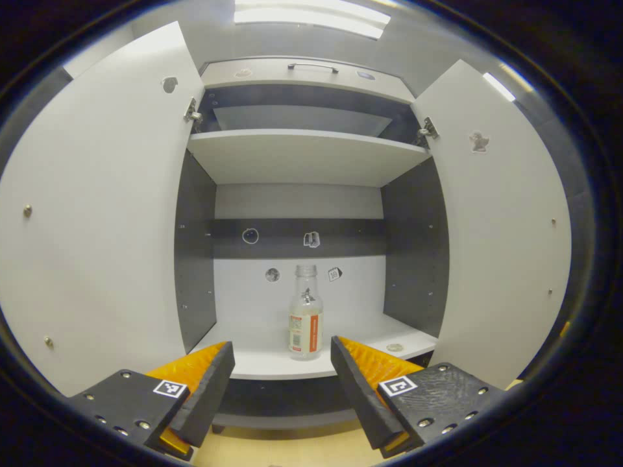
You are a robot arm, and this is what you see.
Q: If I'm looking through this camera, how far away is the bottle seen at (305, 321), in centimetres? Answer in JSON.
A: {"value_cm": 32.9}
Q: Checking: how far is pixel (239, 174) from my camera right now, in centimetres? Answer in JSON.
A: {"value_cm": 49.1}
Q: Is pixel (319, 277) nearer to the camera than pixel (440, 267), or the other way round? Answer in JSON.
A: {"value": "pixel (440, 267)"}
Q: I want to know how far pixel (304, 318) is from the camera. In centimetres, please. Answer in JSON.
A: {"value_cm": 33.0}
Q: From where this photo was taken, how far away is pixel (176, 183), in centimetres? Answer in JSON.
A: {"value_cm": 25.6}
